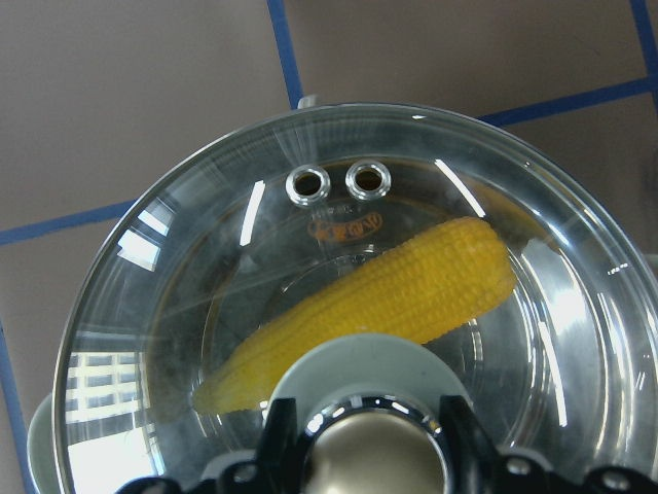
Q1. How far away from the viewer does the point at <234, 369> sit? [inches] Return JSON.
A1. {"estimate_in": 9.5}

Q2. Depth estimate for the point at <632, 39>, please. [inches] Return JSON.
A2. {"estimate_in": 12.5}

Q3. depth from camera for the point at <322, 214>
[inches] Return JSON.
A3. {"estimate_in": 9.9}

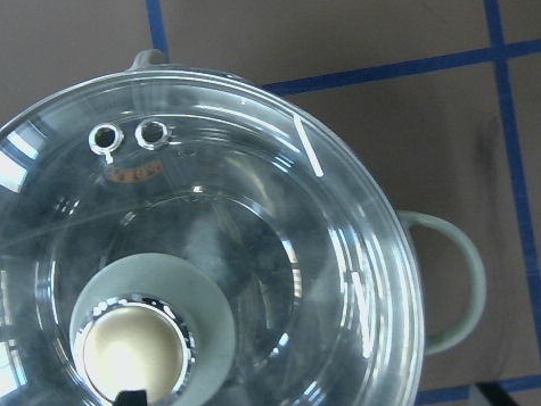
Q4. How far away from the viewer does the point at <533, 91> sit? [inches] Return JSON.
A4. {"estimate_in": 14.7}

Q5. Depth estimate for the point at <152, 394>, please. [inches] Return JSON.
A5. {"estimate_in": 7.5}

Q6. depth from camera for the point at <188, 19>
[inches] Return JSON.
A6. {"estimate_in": 15.0}

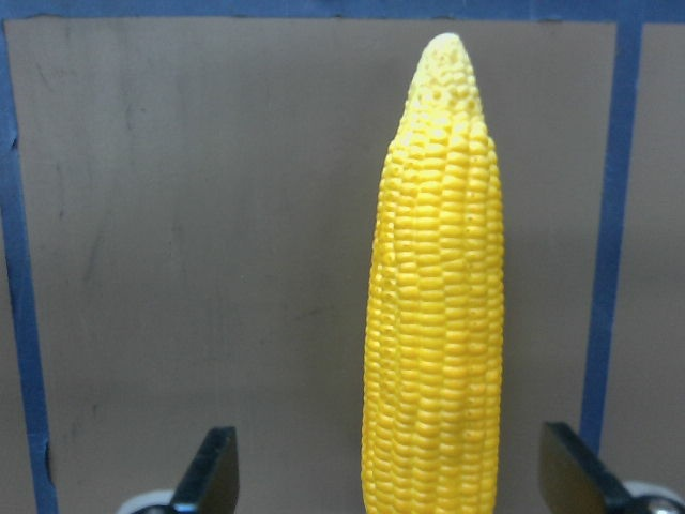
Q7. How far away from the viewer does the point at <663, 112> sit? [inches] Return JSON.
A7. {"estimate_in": 7.5}

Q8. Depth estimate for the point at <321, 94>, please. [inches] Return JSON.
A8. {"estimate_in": 7.5}

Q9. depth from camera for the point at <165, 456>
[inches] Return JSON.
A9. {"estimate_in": 8.5}

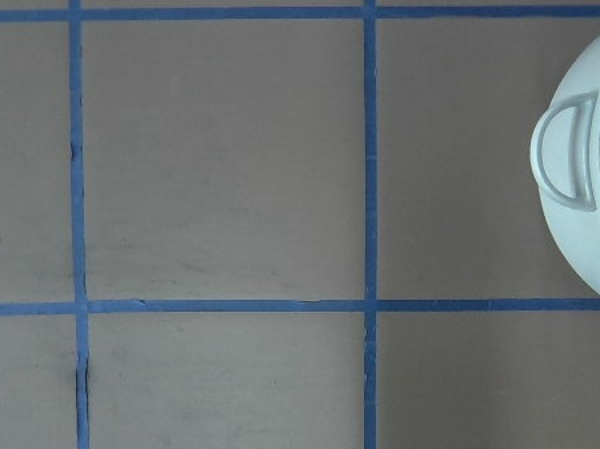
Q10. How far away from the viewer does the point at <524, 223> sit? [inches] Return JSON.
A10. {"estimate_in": 19.5}

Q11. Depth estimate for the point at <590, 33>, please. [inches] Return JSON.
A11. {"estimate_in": 19.3}

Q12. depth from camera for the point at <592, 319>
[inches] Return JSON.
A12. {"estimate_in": 19.3}

